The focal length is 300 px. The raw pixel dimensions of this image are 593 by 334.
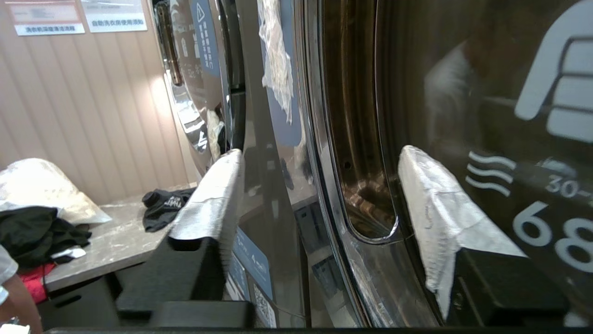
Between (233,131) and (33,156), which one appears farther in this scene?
(33,156)

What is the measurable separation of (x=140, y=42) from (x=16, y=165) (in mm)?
664

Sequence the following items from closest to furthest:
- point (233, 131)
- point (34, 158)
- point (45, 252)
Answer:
point (233, 131) → point (45, 252) → point (34, 158)

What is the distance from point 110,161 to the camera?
52.49 inches

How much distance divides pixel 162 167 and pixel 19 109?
55.3cm

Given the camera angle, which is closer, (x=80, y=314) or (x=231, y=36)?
(x=231, y=36)

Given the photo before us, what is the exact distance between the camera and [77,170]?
4.215ft

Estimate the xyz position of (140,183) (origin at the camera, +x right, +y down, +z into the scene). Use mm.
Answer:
(-750, 82, 1427)

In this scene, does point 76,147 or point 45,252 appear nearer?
point 45,252

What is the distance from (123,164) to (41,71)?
45.4 centimetres

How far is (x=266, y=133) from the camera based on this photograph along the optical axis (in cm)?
35.6

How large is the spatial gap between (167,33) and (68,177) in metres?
0.989

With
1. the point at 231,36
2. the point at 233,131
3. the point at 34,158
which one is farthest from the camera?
the point at 34,158

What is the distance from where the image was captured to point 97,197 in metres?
1.356

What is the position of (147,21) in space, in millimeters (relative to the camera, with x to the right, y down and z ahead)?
(-614, -590, 1220)

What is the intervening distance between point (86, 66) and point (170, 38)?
0.760 metres

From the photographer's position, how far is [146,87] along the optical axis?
130.4cm

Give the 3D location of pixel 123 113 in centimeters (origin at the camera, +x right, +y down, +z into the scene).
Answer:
(-75.2, -23.0, 129.6)

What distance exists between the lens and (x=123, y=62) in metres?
1.233

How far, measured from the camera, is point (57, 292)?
1.024 m

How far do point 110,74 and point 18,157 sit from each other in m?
0.477

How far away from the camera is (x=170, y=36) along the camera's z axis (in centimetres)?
65.6

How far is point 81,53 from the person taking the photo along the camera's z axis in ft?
3.803
